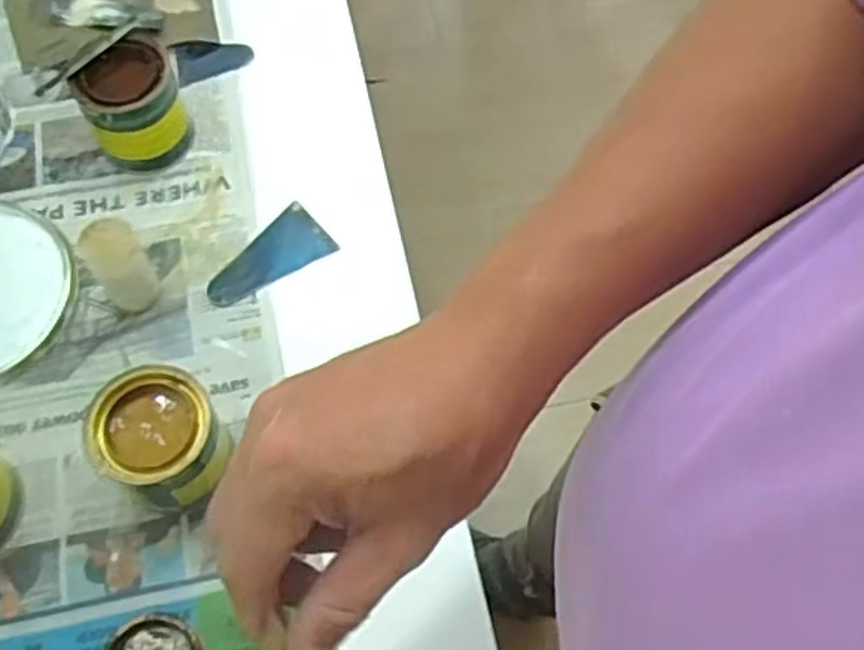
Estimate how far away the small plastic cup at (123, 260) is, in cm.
57.8
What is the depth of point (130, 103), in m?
0.587
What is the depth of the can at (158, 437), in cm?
51.8
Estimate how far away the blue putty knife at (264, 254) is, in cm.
62.0
